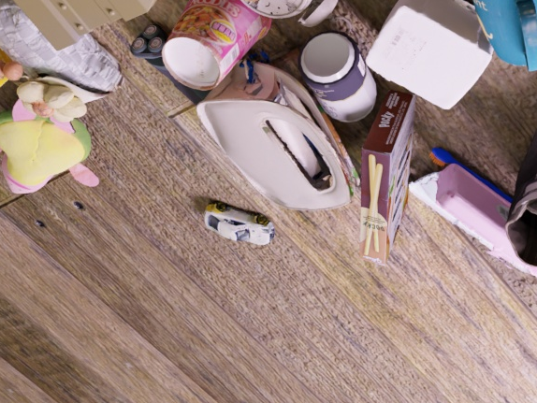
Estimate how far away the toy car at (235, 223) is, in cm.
122.1
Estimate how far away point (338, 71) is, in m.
0.885
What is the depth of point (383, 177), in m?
0.975
